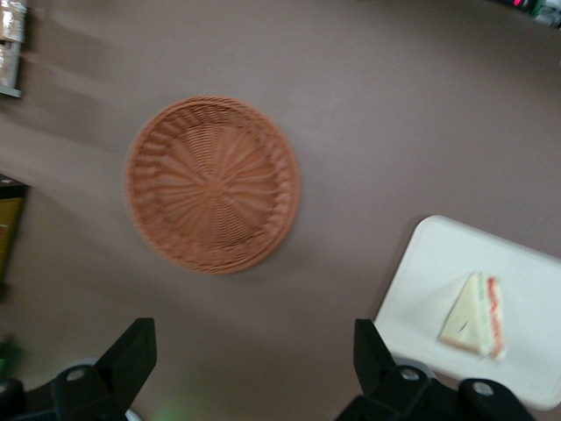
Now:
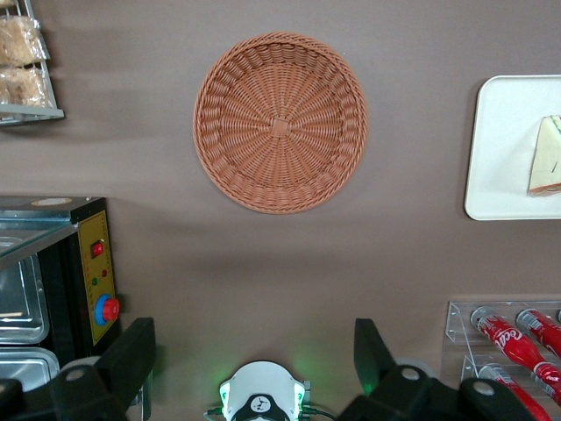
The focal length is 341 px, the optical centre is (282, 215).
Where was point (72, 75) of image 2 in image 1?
[42, 64]
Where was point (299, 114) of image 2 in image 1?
[237, 180]
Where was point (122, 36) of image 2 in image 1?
[102, 48]
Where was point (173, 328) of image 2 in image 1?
[45, 337]
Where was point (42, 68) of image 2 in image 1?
[12, 48]
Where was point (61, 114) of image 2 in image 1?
[18, 95]
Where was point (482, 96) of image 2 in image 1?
[420, 229]
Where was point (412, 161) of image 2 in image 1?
[334, 266]
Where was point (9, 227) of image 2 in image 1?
out of view
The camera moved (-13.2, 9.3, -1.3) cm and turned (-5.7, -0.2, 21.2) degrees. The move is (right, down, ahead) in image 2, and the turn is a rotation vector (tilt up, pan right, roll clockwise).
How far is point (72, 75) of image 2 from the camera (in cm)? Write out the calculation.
Match in image 1: (42, 64)
Lens distortion: small
Corrected for the turn = (42, 64) rotated by (5.7, 0.2, -21.2) degrees = (-11, 125)
Disparity in x = -11 - 72 = -83 px
Pixels from centre = -11 - 282 = -293 px
Depth = (focal length * move right - pixels from centre * move ahead) / disparity = (341 * (-13.2) - (-293) * (-1.3)) / (-83) = (-4501.2 - 380.9) / (-83) = -4882.1 / (-83) = 58.8 cm
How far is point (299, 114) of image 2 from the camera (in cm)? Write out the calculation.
Match in image 1: (237, 180)
Lens distortion: small
Corrected for the turn = (237, 180) rotated by (5.7, 0.2, -21.2) degrees = (222, 165)
Disparity in x = 222 - 299 = -77 px
Pixels from centre = 222 - 282 = -60 px
Depth = (focal length * move right - pixels from centre * move ahead) / disparity = (341 * (-13.2) - (-60) * (-1.3)) / (-77) = (-4501.2 - 78) / (-77) = -4579.2 / (-77) = 59.5 cm
